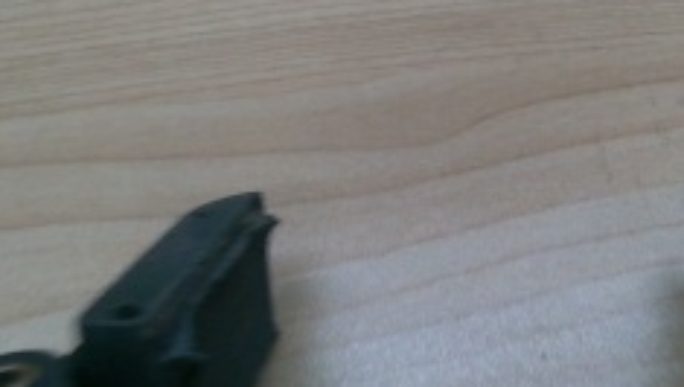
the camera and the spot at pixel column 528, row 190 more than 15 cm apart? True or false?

False.

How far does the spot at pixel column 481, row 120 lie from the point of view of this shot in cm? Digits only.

11.6

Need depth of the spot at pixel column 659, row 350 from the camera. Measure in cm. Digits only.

9.4

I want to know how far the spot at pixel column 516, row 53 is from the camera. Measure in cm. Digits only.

12.2

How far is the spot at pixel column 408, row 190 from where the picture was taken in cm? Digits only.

11.2

